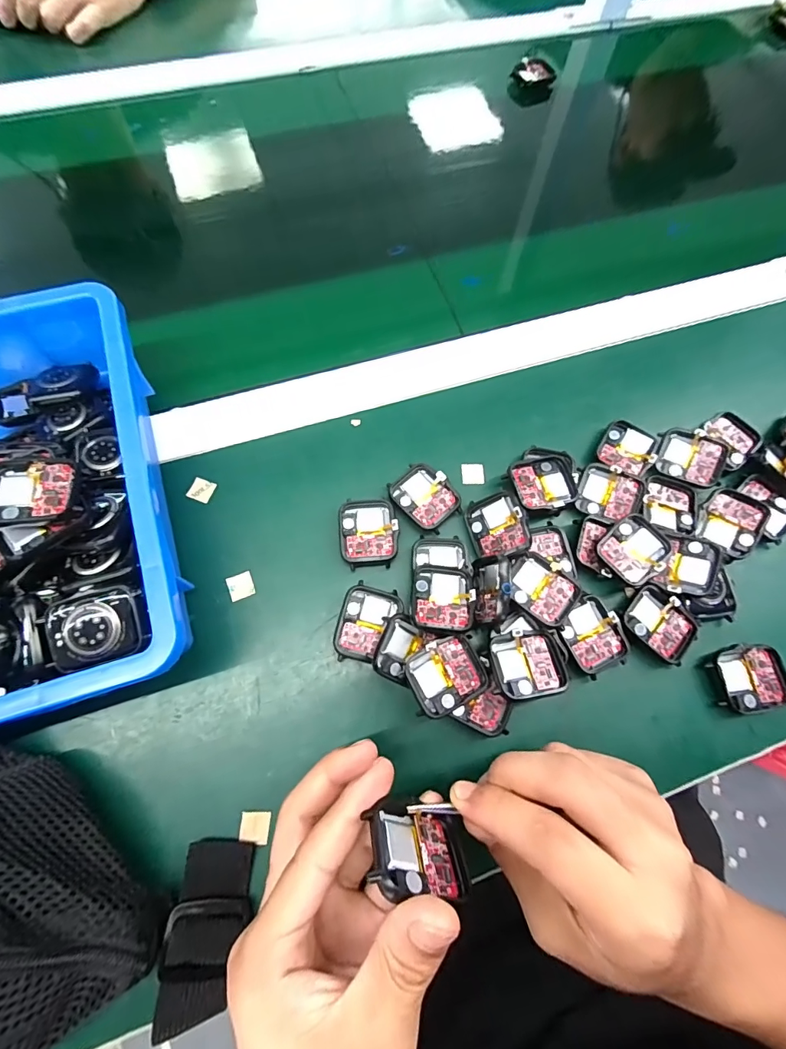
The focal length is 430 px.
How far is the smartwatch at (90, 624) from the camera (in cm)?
20.9
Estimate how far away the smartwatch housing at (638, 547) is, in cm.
27.9
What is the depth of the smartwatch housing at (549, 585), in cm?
26.7
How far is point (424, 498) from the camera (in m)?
0.29
